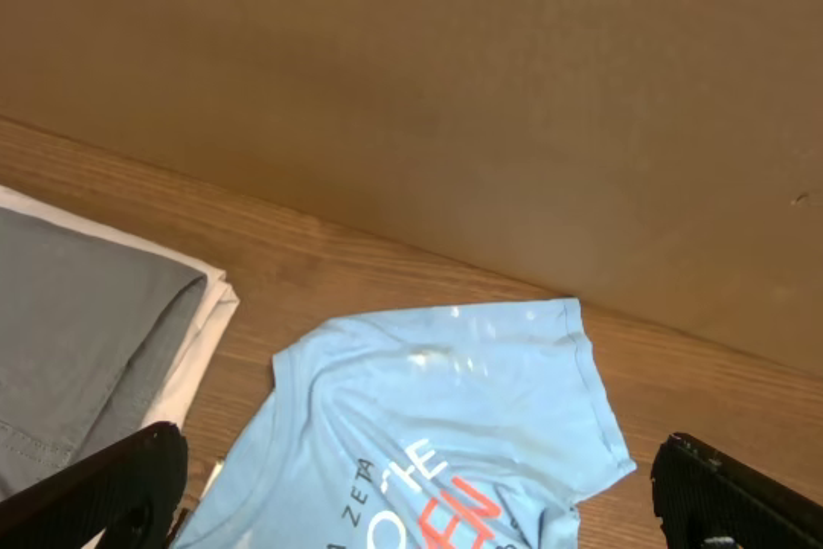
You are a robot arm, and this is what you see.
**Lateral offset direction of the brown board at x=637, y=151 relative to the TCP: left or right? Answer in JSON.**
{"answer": "right"}

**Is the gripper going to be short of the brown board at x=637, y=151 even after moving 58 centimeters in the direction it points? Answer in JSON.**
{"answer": false}

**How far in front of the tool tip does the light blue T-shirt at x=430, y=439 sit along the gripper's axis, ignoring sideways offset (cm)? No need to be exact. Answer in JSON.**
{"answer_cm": 26}

